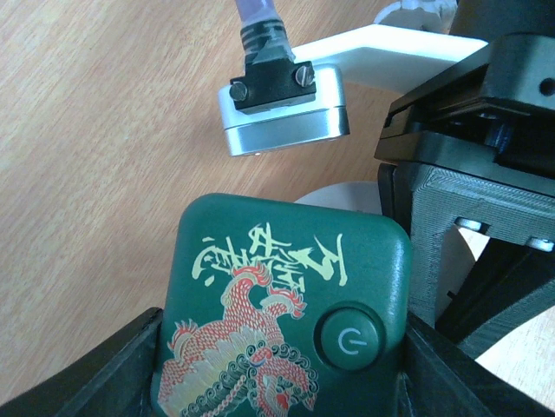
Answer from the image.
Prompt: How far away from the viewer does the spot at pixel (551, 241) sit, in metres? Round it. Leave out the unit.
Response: 0.10

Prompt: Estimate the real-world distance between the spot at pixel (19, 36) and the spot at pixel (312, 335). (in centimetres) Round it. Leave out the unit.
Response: 24

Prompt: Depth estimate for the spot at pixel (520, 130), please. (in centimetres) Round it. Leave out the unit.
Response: 9

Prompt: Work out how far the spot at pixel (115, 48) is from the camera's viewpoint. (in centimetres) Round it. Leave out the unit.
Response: 20

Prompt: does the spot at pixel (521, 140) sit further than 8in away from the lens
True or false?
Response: false

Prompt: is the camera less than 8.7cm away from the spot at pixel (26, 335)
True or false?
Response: false

